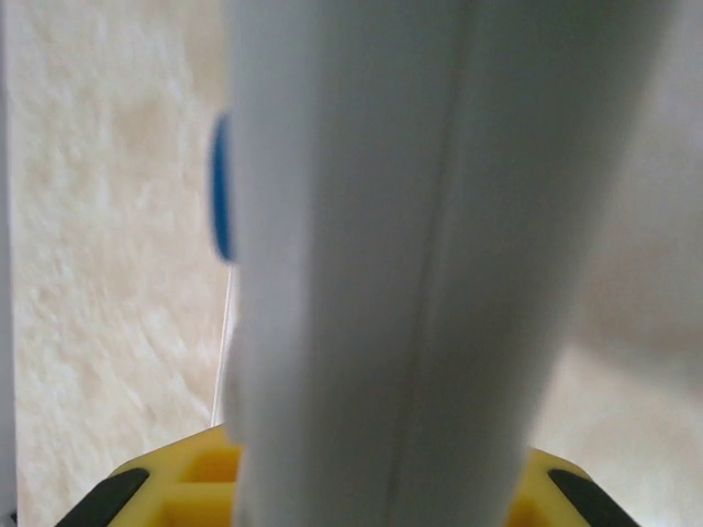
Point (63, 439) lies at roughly 0.339 m from the camera.
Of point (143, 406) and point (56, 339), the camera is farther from point (56, 339).
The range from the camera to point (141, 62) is 0.226 m.
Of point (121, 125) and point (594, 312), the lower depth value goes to point (594, 312).
